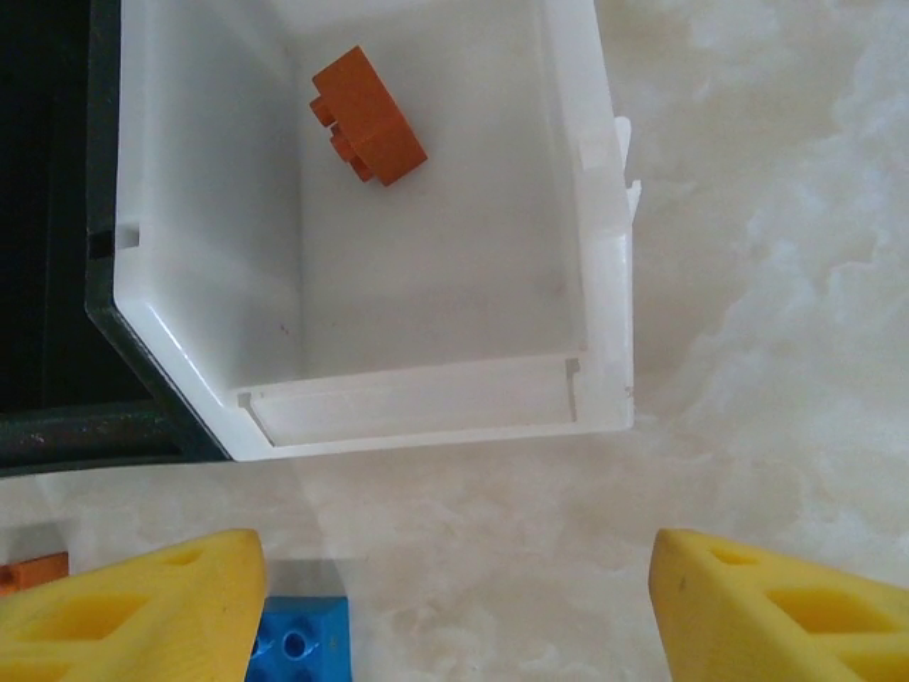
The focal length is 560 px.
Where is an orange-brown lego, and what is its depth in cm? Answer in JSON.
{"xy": [374, 138], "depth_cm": 17.8}
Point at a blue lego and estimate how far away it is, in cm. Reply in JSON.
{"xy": [301, 645], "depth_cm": 17.2}
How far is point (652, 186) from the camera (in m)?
0.19
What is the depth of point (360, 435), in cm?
16.5
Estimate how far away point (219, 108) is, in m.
0.17
